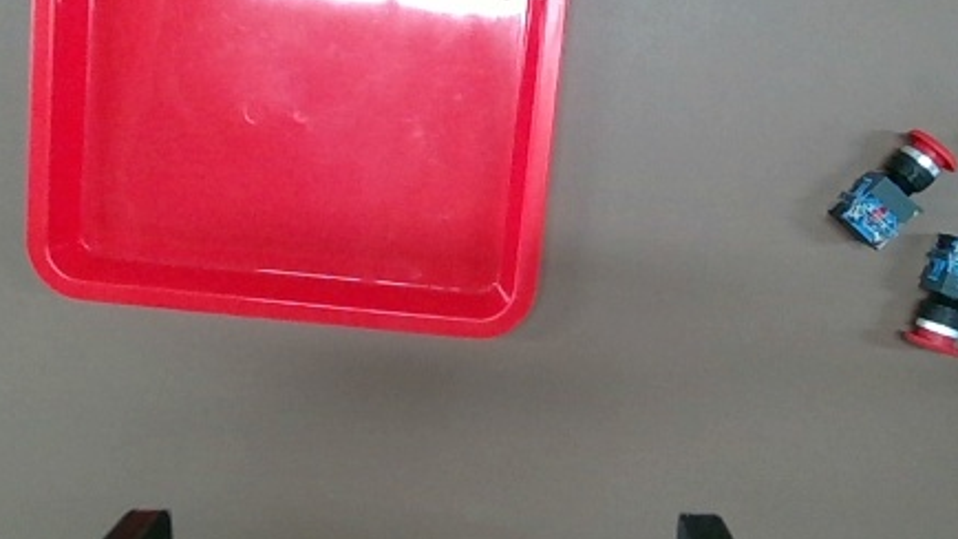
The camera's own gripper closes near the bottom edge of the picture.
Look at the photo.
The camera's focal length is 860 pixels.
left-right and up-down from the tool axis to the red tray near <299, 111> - 4.4 inches left, then 3.6 inches up
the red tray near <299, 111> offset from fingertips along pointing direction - 16.3 inches
